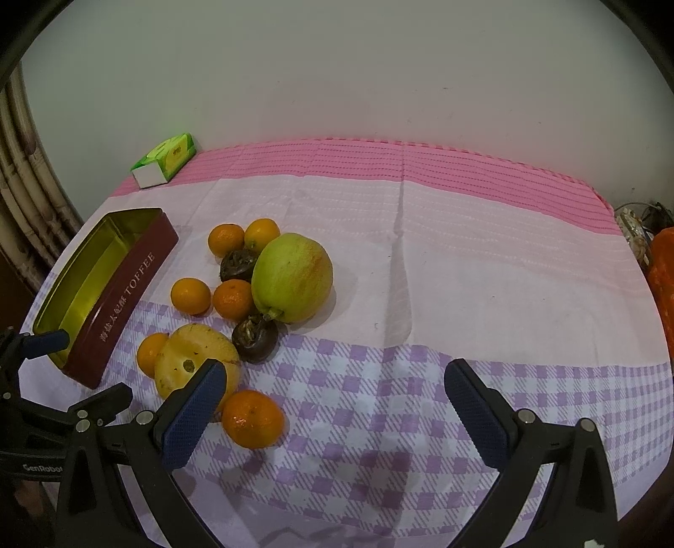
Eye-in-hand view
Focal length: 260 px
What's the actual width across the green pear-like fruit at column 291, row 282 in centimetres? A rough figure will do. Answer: Roughly 6 cm.
